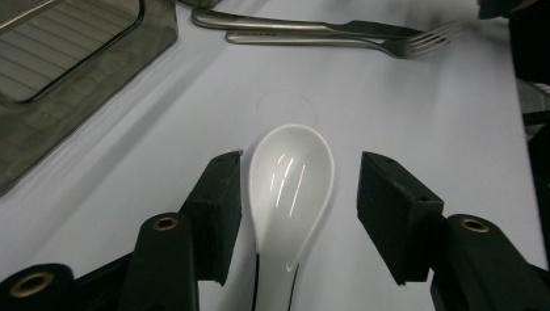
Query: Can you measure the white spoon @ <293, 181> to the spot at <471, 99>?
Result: 0.172 meters
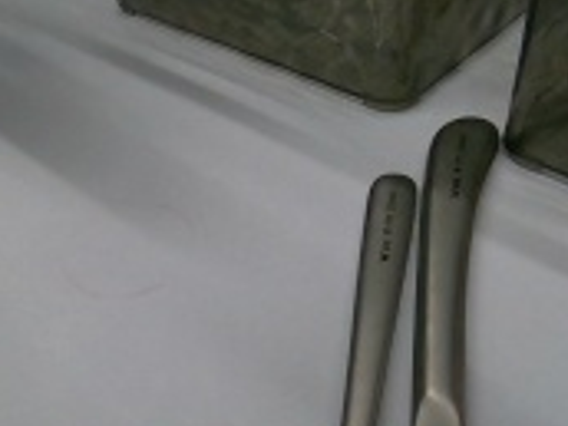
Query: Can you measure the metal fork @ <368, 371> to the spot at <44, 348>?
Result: 0.083 meters
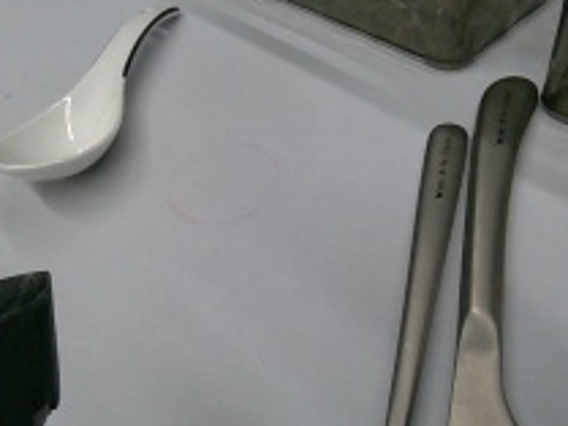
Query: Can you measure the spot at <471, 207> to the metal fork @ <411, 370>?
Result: 0.058 meters
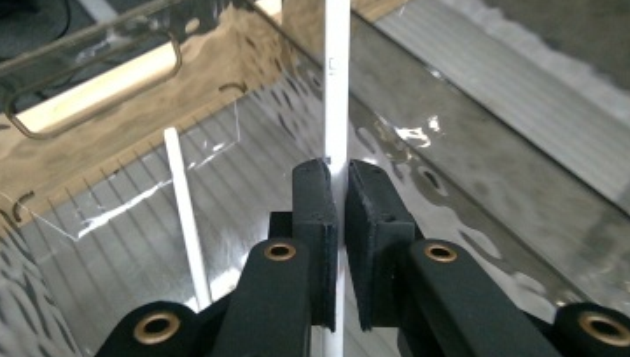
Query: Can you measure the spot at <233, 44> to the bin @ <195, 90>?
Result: 0.037 meters
